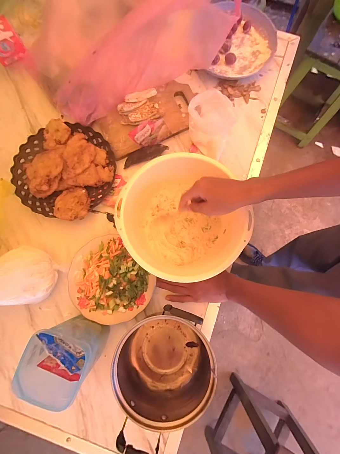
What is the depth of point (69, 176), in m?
0.465
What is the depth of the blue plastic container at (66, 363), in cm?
36.9
